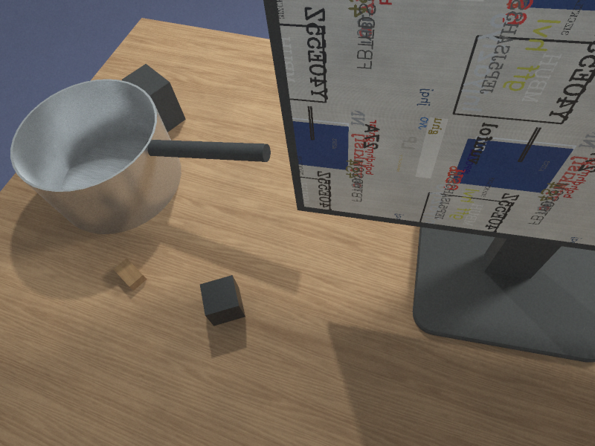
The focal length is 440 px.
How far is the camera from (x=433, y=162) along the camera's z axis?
381 millimetres

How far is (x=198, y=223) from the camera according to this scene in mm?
640

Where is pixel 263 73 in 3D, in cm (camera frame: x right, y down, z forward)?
(-6.1, -26.8, 78.9)

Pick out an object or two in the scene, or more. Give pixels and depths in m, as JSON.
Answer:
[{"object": "box", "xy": [158, 94], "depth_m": 0.677}, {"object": "block", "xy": [129, 274], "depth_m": 0.591}, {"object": "pot", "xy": [100, 146], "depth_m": 0.728}]

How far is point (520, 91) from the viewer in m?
0.300

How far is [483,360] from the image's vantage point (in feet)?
1.676

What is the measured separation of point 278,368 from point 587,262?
1.335ft

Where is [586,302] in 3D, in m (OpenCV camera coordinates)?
(0.346, 0.095, 0.525)

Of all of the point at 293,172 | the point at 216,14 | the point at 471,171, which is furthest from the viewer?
the point at 216,14

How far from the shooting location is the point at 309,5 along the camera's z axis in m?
0.277

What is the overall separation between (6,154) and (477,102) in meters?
1.943

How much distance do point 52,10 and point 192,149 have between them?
7.412 ft

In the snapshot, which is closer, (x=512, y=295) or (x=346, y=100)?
(x=346, y=100)

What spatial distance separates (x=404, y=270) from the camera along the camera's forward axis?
0.576 meters

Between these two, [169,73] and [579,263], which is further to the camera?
[169,73]

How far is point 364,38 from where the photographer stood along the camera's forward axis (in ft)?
0.950

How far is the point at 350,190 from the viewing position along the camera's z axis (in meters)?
0.444

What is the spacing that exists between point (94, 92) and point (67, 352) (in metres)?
0.376
